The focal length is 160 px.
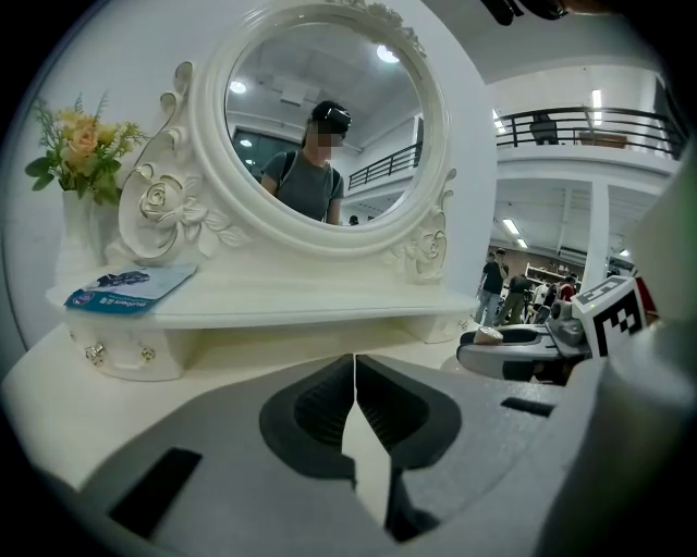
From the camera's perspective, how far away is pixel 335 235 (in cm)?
25.6

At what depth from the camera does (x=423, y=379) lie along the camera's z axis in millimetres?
63

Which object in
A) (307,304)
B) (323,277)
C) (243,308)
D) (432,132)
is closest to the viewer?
(243,308)

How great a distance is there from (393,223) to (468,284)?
1.747 ft

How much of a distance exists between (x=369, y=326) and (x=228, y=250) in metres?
0.284

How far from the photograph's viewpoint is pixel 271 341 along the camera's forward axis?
22.5cm

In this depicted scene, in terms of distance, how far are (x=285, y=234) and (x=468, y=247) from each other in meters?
0.606

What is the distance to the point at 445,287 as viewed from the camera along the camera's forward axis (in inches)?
17.36

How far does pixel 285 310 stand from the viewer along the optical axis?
15.0 cm

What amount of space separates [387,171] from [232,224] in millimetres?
4575

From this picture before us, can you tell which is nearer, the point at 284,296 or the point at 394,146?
the point at 284,296

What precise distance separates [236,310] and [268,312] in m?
0.029

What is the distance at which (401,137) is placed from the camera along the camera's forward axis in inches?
130.65

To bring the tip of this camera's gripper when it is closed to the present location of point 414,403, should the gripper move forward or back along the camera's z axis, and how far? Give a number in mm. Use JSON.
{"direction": "back", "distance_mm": 57}

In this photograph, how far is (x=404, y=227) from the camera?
0.316 m

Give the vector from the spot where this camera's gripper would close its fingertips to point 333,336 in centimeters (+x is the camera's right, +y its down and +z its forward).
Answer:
(-3.7, 5.2, 16.4)

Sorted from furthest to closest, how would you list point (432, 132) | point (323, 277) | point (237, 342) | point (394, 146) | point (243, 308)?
point (394, 146) → point (432, 132) → point (323, 277) → point (237, 342) → point (243, 308)

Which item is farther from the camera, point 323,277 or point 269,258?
point 323,277

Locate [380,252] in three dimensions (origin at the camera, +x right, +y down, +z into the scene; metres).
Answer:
(0.059, -0.046, 0.318)

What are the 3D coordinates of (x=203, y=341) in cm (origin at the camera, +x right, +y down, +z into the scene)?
(-20.4, 9.0, 17.4)

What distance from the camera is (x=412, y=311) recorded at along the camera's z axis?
8.88 inches

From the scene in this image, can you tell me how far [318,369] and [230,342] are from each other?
195 mm

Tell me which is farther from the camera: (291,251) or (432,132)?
(432,132)

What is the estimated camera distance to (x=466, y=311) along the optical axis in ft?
0.990

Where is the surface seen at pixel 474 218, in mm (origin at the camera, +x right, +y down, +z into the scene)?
(455, -215, 504)

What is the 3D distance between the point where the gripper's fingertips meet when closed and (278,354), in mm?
154

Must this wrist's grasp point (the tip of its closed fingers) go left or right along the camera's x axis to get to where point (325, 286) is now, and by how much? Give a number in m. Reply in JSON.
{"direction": "left", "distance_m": 0.048}
